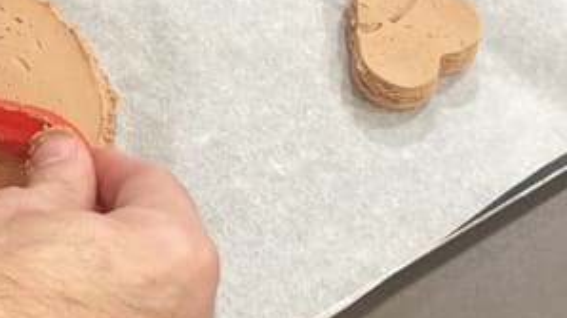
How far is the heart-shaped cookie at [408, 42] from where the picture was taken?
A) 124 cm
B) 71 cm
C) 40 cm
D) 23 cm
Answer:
B)
